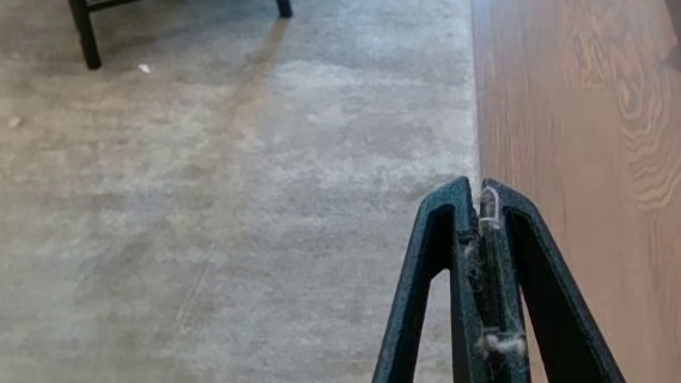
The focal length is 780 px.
Depth reading at point x=59, y=31? Answer: around 1.68 metres
I'm wondering how far point x=640, y=166 is from point x=174, y=90. Answer: around 0.89 metres
Estimate how far from the lens point x=116, y=306 is. Answer: around 1.22 metres
What's the z-distance of point x=287, y=25 from the camera? Answer: around 1.66 metres
